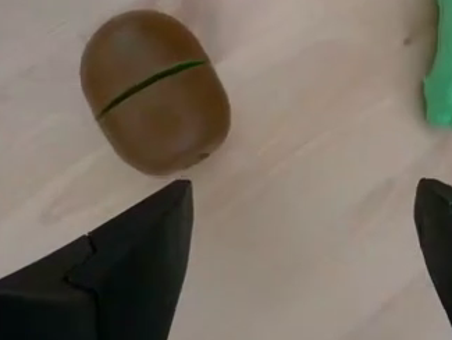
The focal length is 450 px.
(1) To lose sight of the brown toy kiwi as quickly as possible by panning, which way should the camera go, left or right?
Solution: Right.
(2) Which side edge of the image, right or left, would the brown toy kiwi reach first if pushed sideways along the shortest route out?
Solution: Left.
